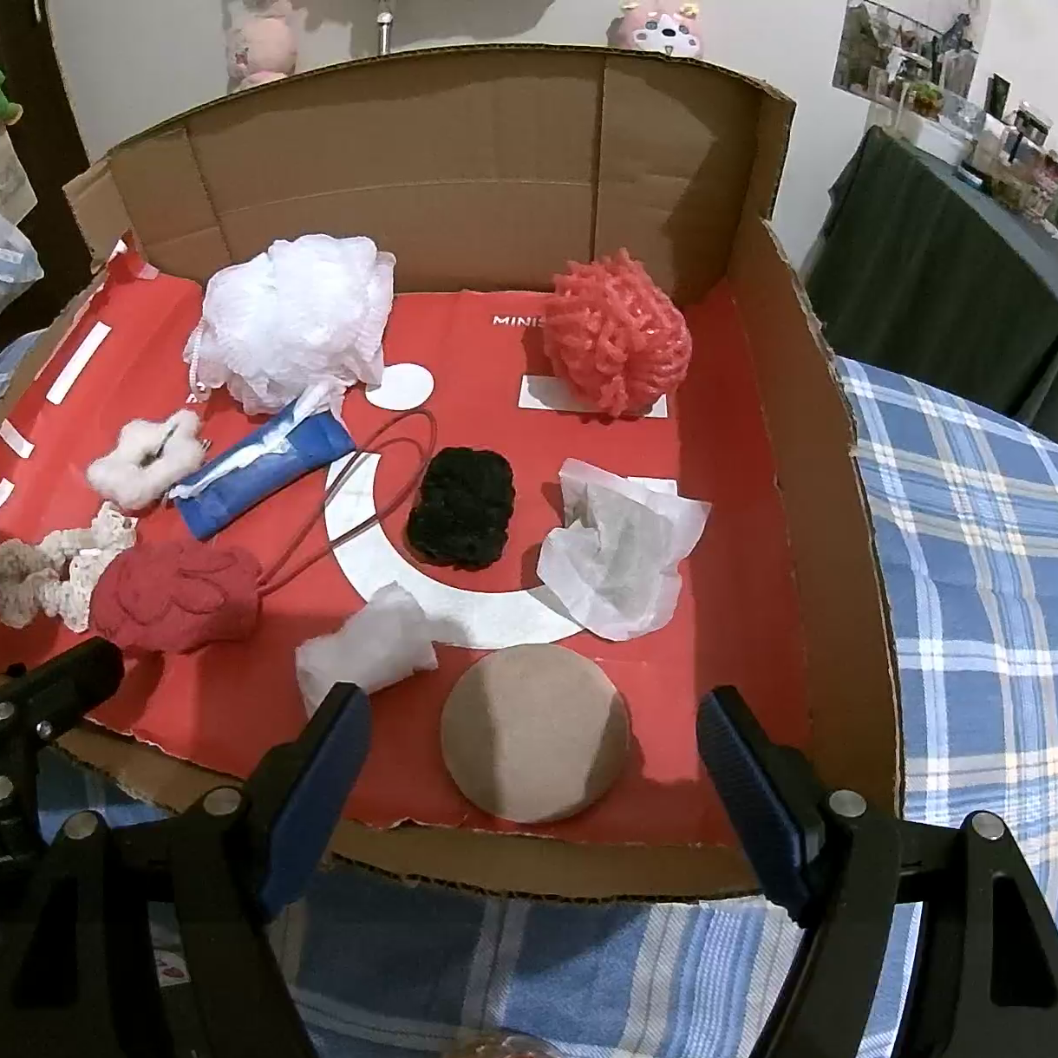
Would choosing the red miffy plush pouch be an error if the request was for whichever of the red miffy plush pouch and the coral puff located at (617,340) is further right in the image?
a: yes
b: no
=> a: yes
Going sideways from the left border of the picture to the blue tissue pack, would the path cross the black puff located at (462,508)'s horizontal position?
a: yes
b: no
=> b: no
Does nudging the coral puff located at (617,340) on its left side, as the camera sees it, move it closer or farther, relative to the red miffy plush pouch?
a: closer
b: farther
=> b: farther
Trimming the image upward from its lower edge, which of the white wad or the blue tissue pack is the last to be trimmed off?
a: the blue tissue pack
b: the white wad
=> a: the blue tissue pack
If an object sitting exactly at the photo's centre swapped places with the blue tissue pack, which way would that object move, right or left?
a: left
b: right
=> a: left
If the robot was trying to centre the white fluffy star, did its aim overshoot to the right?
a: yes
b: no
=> a: yes
